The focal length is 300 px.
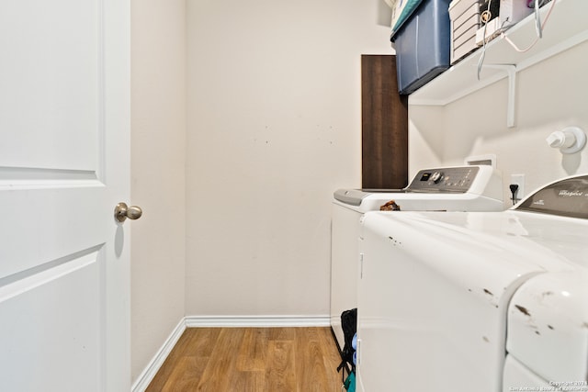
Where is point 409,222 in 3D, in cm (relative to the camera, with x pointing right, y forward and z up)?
(24, 63, -6)

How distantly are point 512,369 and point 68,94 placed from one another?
36.0 inches

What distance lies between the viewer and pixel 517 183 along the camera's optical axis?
4.20ft

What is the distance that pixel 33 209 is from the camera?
23.0 inches

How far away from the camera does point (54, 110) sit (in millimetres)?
641

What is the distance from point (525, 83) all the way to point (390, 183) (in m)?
0.92

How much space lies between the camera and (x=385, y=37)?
6.58 ft

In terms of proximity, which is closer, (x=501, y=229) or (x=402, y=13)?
(x=501, y=229)

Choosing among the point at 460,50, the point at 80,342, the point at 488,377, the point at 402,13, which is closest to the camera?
the point at 488,377

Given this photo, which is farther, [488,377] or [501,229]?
[501,229]

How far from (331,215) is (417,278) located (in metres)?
1.51

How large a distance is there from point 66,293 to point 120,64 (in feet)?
2.09

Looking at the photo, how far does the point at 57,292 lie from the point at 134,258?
701 mm

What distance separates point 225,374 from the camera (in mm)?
1496

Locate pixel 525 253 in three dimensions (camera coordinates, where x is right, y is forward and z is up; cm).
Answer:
(28, 37, -7)

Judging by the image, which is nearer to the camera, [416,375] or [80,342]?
[416,375]

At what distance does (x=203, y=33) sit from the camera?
1.97 meters

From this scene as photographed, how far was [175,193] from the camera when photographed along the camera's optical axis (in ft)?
5.99

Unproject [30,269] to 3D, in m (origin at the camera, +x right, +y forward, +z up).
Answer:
(-0.51, 0.58, -0.14)

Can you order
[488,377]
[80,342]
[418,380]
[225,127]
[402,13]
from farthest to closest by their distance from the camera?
[225,127] → [402,13] → [80,342] → [418,380] → [488,377]

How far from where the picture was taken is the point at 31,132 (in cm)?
58

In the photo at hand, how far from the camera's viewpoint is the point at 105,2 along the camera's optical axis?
80 cm

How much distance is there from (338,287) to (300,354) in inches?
16.5
